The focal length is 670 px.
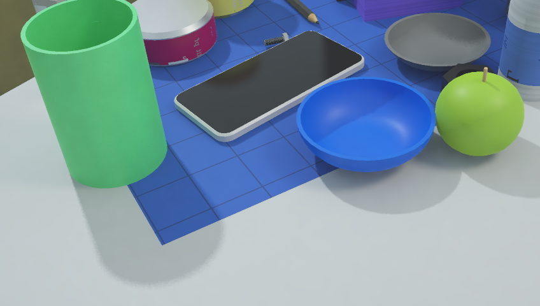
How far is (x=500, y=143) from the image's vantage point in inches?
17.57

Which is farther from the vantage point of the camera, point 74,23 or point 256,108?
point 256,108

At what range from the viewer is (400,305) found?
0.381 metres

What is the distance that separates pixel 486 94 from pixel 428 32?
0.550ft

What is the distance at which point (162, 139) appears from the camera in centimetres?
49.0

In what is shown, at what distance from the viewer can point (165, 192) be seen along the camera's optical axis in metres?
0.468

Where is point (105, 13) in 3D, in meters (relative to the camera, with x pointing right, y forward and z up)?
(-0.115, 0.466, 0.097)

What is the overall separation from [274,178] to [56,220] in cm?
15.2

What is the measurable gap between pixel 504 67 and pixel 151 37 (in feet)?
0.950

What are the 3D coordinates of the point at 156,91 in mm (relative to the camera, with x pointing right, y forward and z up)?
(-96, 565, 52)

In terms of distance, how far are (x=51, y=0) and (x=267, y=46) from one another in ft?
0.617

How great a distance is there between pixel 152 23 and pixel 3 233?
228mm

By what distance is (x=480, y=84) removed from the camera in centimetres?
44.5

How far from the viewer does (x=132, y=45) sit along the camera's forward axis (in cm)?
42.7

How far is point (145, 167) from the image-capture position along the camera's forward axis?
479mm

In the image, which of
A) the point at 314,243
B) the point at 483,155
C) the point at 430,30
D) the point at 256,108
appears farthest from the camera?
the point at 430,30

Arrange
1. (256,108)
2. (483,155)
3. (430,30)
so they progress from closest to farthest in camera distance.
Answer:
(483,155) < (256,108) < (430,30)

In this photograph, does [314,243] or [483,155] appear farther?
[483,155]

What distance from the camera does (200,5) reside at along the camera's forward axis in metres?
0.603

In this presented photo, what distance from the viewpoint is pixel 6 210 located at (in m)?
0.467

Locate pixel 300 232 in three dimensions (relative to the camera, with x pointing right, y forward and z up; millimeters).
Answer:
(19, 430, -51)

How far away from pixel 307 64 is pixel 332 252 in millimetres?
202
